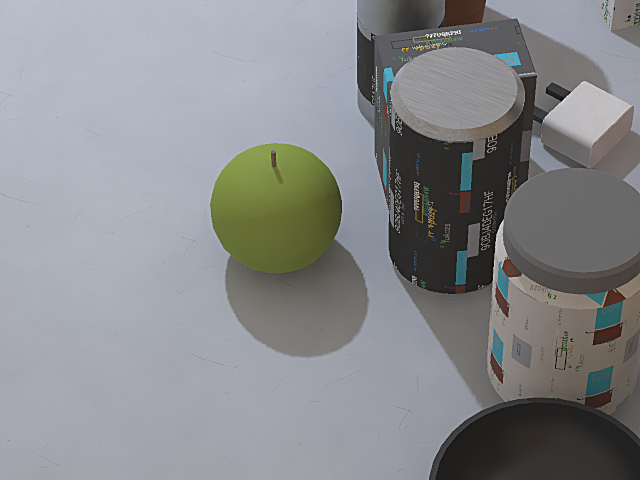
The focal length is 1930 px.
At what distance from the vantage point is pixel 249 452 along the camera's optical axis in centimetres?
95.0

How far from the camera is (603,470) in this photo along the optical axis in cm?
92.4

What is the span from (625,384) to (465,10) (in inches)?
11.11

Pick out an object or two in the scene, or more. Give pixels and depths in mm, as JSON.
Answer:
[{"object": "charger", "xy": [584, 122], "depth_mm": 1070}]

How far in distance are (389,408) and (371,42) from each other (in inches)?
8.36

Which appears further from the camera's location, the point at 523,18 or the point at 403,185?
the point at 523,18

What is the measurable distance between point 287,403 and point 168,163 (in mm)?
183

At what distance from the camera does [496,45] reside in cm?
101.1

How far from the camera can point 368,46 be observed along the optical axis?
1061 millimetres

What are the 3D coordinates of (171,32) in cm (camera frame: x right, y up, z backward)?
(-8.9, 12.4, -115.7)

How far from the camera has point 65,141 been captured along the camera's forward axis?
3.600ft

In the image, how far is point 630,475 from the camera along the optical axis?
914 millimetres

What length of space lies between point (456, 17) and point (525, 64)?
13.8 cm

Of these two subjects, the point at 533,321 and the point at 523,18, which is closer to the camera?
the point at 533,321

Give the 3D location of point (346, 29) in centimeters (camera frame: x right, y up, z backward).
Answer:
(1.6, 12.6, -115.6)

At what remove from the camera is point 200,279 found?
1.03m

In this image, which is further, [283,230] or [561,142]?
[561,142]

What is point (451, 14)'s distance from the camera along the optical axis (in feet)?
3.70
